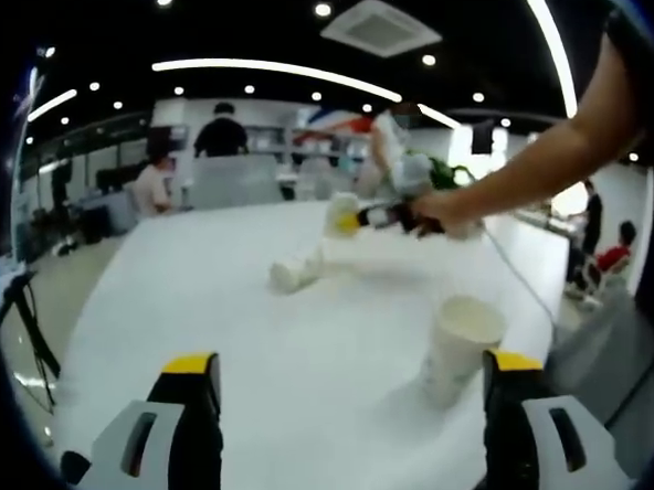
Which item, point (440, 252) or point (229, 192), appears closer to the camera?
point (440, 252)

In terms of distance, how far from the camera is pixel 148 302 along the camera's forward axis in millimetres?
319

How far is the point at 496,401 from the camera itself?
0.191 feet

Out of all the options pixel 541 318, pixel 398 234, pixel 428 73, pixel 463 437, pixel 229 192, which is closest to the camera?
pixel 463 437

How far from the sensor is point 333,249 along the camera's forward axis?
23.81 inches

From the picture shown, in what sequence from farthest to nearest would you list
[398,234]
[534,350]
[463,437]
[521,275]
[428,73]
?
[428,73] > [398,234] > [521,275] > [534,350] > [463,437]

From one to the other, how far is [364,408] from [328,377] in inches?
2.16

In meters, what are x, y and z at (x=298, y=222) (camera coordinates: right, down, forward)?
(-0.102, -0.082, 0.852)

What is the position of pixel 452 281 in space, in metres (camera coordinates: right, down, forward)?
(0.272, 0.079, 0.458)

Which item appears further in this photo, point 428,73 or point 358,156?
point 358,156

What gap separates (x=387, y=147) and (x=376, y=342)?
146.7cm

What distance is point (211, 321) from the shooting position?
30.4 cm

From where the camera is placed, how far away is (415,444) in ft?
0.47

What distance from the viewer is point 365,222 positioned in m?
0.41

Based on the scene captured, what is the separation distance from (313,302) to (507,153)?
5887 mm

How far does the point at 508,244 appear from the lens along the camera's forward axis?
2.537 ft

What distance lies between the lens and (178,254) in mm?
519

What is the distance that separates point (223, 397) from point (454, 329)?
231 mm

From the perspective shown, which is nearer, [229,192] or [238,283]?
[238,283]

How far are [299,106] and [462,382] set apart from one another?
5932mm

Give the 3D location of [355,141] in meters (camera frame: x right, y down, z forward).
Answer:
(0.647, -2.511, 5.308)

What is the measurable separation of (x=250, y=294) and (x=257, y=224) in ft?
1.51

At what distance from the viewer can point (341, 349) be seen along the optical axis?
0.901ft
